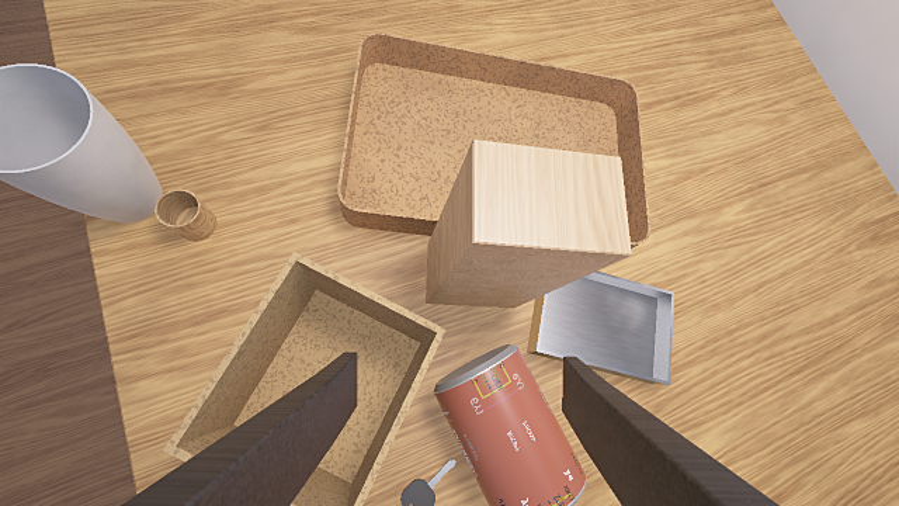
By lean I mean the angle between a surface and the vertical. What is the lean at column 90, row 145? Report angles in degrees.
Approximately 0 degrees.

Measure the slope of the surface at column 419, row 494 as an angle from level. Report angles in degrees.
Approximately 0 degrees.

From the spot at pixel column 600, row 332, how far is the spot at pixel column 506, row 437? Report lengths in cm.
Approximately 15.8 centimeters.

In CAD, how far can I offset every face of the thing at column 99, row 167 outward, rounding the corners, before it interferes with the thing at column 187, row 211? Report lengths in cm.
Approximately 1.1 centimeters.

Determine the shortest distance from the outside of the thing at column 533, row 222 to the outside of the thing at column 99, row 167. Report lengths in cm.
Approximately 21.7 centimeters.

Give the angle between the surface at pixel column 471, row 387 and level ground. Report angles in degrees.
Approximately 26 degrees.

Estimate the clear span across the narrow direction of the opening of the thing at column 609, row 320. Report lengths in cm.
Approximately 8.0 centimeters.

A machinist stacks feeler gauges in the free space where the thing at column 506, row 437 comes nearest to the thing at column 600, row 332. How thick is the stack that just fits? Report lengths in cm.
Approximately 2.2 centimeters.

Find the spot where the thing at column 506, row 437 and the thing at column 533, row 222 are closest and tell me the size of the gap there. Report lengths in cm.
Approximately 3.5 centimeters.

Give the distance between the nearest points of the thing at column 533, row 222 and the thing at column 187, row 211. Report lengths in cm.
Approximately 18.2 centimeters.

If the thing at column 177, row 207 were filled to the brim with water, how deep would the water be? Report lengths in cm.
Approximately 3.2 centimeters.

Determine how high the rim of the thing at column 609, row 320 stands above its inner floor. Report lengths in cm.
Approximately 2.0 centimeters.

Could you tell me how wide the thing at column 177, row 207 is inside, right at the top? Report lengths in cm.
Approximately 2.8 centimeters.

